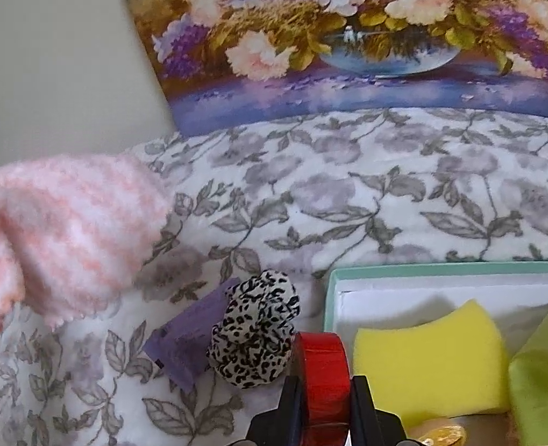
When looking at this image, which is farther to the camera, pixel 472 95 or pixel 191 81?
pixel 191 81

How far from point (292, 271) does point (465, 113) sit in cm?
30.2

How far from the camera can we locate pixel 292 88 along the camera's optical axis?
1.348ft

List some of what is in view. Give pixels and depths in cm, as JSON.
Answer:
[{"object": "red tape roll", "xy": [324, 387], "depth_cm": 9.7}, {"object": "bed", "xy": [369, 199], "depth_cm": 29.5}, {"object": "leopard scrunchie", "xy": [256, 327], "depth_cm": 21.1}]

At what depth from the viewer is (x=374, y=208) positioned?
292mm

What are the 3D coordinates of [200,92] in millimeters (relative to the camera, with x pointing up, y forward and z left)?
(188, 438, 106)

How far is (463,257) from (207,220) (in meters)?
0.252

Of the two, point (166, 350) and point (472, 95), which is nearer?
point (166, 350)

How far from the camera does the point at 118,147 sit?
58.1cm

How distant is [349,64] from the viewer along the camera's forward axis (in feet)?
1.221

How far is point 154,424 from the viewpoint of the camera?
0.223 meters

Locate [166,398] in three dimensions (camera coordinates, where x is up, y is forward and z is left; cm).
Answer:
(-13.8, 23.5, 9.4)

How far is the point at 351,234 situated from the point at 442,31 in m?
0.276

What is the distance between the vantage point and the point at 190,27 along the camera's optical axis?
0.372 metres

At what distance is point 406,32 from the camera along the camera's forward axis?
0.325m

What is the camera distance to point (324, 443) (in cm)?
9.8

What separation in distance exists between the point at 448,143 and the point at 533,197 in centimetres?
10.9

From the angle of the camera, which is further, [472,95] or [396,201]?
[472,95]
